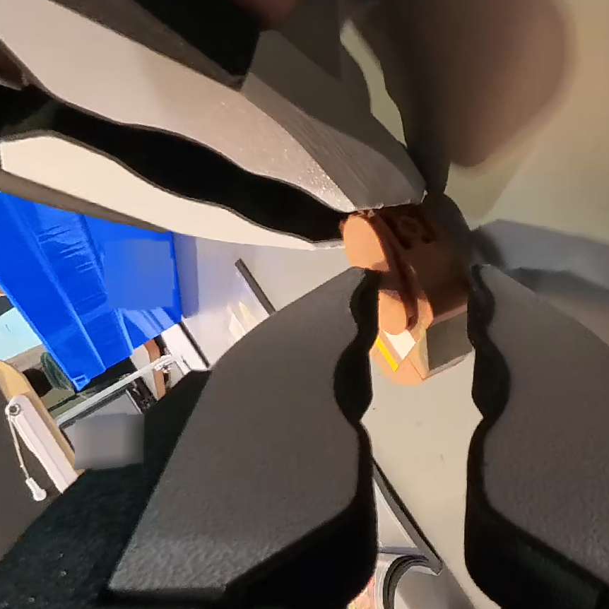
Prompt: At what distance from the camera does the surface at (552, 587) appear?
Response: It's about 60 mm away.

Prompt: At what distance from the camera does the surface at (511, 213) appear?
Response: It's about 126 mm away.

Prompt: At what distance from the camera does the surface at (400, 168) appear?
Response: It's about 133 mm away.

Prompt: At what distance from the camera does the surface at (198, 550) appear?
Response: It's about 69 mm away.

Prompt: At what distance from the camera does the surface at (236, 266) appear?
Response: It's about 340 mm away.

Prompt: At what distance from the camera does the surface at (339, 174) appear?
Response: It's about 128 mm away.

